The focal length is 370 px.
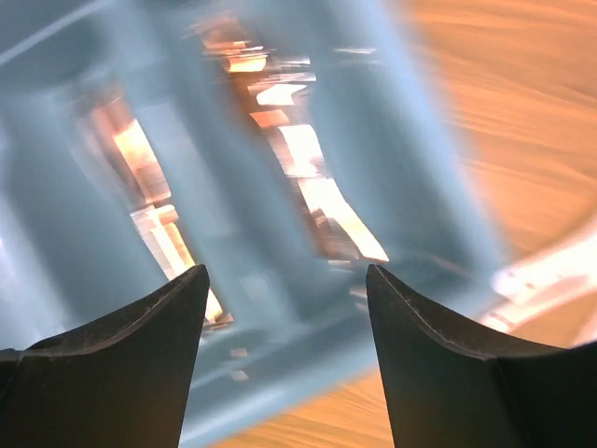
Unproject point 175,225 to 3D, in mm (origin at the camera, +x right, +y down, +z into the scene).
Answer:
(-97, 0, 285)

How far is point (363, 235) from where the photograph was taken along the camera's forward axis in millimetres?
278

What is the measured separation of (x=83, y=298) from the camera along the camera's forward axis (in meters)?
0.28

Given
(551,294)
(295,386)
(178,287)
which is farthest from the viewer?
(551,294)

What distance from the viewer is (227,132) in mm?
276

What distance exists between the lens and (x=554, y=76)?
0.28 metres

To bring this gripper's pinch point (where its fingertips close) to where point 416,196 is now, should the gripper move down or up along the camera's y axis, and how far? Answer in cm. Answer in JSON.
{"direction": "up", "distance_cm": 4.2}

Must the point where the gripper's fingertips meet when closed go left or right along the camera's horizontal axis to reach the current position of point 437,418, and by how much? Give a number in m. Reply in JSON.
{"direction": "right", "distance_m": 0.033}

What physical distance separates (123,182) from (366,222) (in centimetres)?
19.1

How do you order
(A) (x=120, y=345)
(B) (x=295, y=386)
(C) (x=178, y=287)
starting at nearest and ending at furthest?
(A) (x=120, y=345)
(C) (x=178, y=287)
(B) (x=295, y=386)

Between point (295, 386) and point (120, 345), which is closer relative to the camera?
point (120, 345)

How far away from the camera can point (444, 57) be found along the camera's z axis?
0.28 metres

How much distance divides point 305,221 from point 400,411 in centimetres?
19.2

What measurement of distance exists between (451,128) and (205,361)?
0.26m

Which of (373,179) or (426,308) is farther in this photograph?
(373,179)

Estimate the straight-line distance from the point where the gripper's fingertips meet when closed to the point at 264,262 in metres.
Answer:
0.14

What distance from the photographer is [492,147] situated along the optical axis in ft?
0.92

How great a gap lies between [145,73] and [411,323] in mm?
253

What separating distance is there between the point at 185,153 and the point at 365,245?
6.04 inches

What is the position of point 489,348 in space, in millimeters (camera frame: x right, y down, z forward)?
(34, 22, 65)

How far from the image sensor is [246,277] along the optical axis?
286 mm

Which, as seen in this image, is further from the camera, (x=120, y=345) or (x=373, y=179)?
(x=373, y=179)

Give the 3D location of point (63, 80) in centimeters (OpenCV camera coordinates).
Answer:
(-18.2, -11.1, 27.8)

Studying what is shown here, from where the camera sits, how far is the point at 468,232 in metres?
0.29

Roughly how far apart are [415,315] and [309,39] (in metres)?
0.23

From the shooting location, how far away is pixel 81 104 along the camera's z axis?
0.928ft

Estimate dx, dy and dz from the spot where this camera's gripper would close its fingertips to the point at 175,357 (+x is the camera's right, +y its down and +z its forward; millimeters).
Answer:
(-31, 20, -40)
